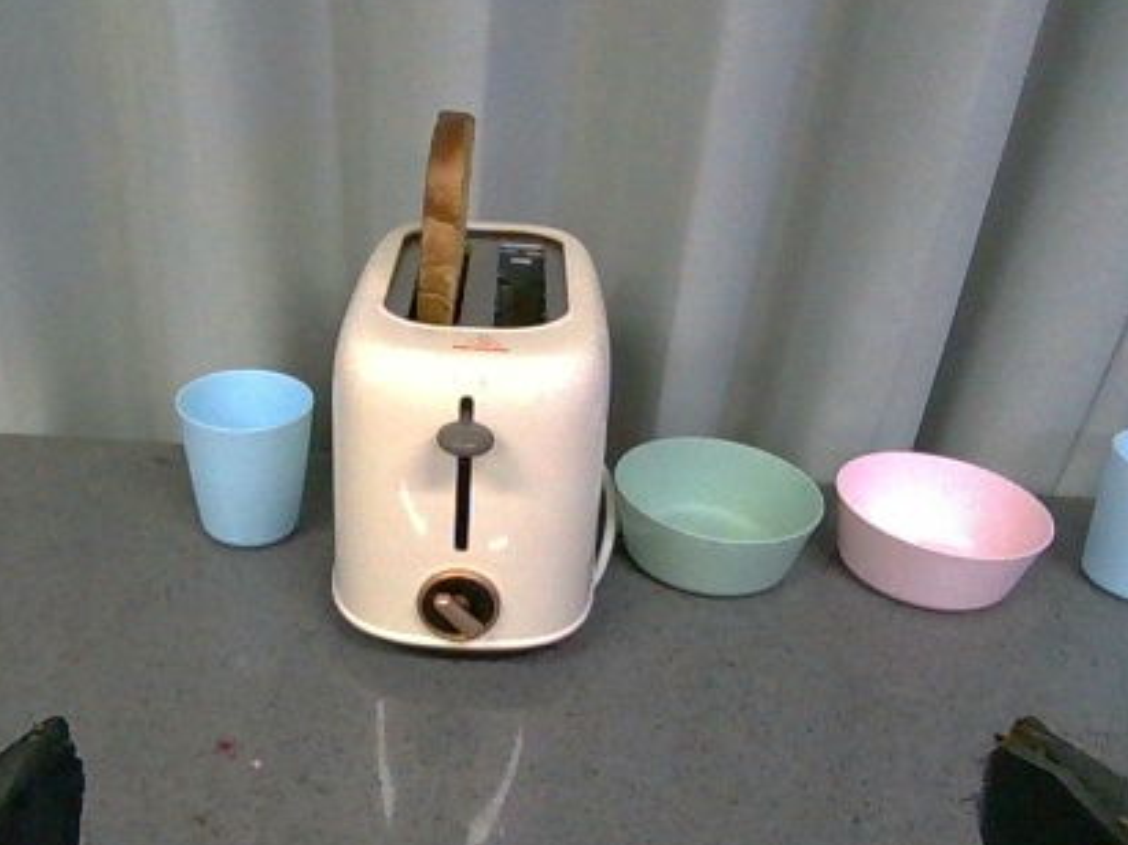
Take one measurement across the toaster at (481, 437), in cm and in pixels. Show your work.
Real span ≈ 12.4 cm
Opposite edges: (333, 437), (605, 437)
Apparent span = 605 - 333 = 272 px
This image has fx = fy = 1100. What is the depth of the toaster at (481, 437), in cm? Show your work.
Distance = focal length · real span / apparent span = 1100 · 12.4 / 272 = 50.1 cm
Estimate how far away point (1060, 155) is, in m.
0.618
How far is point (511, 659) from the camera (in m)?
0.563
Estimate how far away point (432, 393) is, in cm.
47.3
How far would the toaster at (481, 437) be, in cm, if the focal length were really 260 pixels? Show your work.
Distance = focal length · real span / apparent span = 260 · 12.4 / 272 = 11.9 cm
